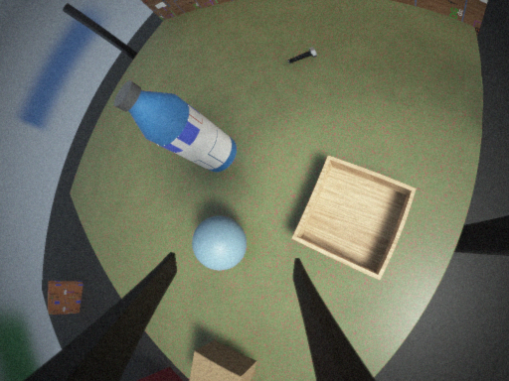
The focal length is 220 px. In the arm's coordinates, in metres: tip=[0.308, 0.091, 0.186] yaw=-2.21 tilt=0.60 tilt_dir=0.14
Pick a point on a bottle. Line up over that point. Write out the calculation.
Bottle: pixel (177, 127)
Where the gripper would land if it went straight down: (302, 252)
Offset right in the picture ≈ -0.101 m
Offset up in the picture ≈ 0.126 m
Picture right, in the arm's axes = (cos(yaw), sin(yaw)) = (cos(-2.21), sin(-2.21)) = (-0.597, -0.803)
Picture up, in the arm's axes = (-sin(yaw), cos(yaw)) = (0.803, -0.597)
Move = offset right · picture right + offset up · picture up = -0.101 · (-0.597, -0.803) + 0.126 · (0.803, -0.597) = (0.161, 0.006) m
Target = tip + move = (0.308, 0.091) + (0.161, 0.006) = (0.469, 0.097) m
Length of the move = √(0.161² + 0.006²) = 0.161 m
Lined up before the move (within 0.02 m)? 0.161 ≥ 0.02, so no
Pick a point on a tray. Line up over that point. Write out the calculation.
Tray: pixel (355, 216)
Where the gripper would land if it went straight down: (302, 252)
Offset right in the picture ≈ 0.063 m
Offset up in the picture ≈ 0.039 m
Picture right, in the arm's axes = (cos(yaw), sin(yaw)) = (cos(-2.21), sin(-2.21)) = (-0.597, -0.803)
Picture up, in the arm's axes = (-sin(yaw), cos(yaw)) = (0.803, -0.597)
Move = offset right · picture right + offset up · picture up = 0.063 · (-0.597, -0.803) + 0.039 · (0.803, -0.597) = (-0.006, -0.074) m
Target = tip + move = (0.308, 0.091) + (-0.006, -0.074) = (0.302, 0.017) m
Length of the move = √((-0.006)² + (-0.074)²) = 0.074 m
Lined up before the move (within 0.02 m)? 0.074 ≥ 0.02, so no
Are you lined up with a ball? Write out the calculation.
Ball: pixel (219, 242)
Where the gripper would land if it went straight down: (302, 252)
Offset right in the picture ≈ -0.075 m
Offset up in the picture ≈ 0.010 m
Picture right, in the arm's axes = (cos(yaw), sin(yaw)) = (cos(-2.21), sin(-2.21)) = (-0.597, -0.803)
Picture up, in the arm's axes = (-sin(yaw), cos(yaw)) = (0.803, -0.597)
Move = offset right · picture right + offset up · picture up = -0.075 · (-0.597, -0.803) + 0.010 · (0.803, -0.597) = (0.053, 0.054) m
Target = tip + move = (0.308, 0.091) + (0.053, 0.054) = (0.361, 0.145) m
Length of the move = √(0.053² + 0.054²) = 0.076 m
Lined up (within 0.02 m)? 0.076 ≥ 0.02, so no
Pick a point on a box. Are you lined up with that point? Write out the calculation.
Box: pixel (221, 364)
Where the gripper would land if it went straight down: (302, 252)
Offset right in the picture ≈ -0.083 m
Offset up in the picture ≈ -0.150 m
Picture right, in the arm's axes = (cos(yaw), sin(yaw)) = (cos(-2.21), sin(-2.21)) = (-0.597, -0.803)
Picture up, in the arm's axes = (-sin(yaw), cos(yaw)) = (0.803, -0.597)
Move = offset right · picture right + offset up · picture up = -0.083 · (-0.597, -0.803) + (-0.150) · (0.803, -0.597) = (-0.071, 0.156) m
Target = tip + move = (0.308, 0.091) + (-0.071, 0.156) = (0.237, 0.247) m
Length of the move = √((-0.071)² + 0.156²) = 0.171 m
Lined up (within 0.02 m)? 0.171 ≥ 0.02, so no
